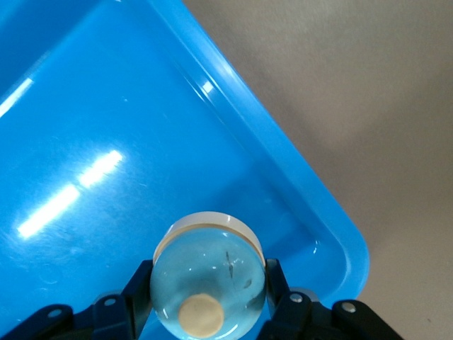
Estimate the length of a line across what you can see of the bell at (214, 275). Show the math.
True span: about 5.5 cm
Opposite edges: (151, 275), (265, 275)
Apparent span = 265 - 151 = 114 px
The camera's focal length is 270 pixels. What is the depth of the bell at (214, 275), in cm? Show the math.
Depth = focal length * true span / apparent span = 270 * 5.5 / 114 = 13.0 cm
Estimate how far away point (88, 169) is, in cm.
18.4
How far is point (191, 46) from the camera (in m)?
0.14
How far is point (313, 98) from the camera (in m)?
0.17
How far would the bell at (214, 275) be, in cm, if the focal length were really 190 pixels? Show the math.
Depth = focal length * true span / apparent span = 190 * 5.5 / 114 = 9.2 cm
